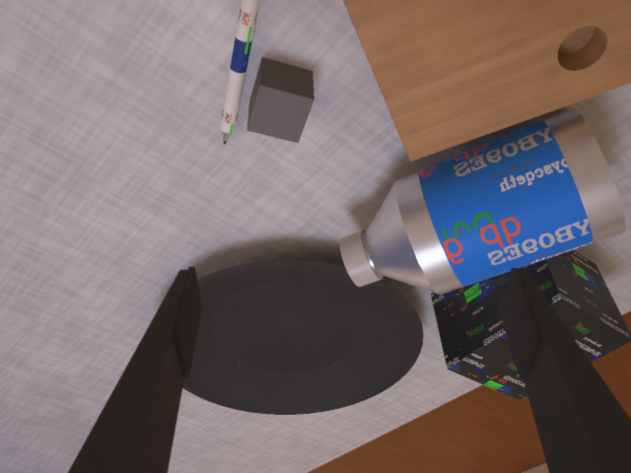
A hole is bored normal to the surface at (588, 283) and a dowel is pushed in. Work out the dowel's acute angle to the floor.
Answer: 0°
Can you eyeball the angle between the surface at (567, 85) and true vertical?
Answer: 90°
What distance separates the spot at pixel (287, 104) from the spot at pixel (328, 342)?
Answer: 9 inches
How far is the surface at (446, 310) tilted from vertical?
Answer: 0°
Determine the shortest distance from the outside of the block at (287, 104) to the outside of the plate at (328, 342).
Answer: 4 inches
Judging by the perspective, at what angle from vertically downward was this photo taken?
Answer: 46°
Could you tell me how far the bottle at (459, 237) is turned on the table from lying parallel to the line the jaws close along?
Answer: 28°
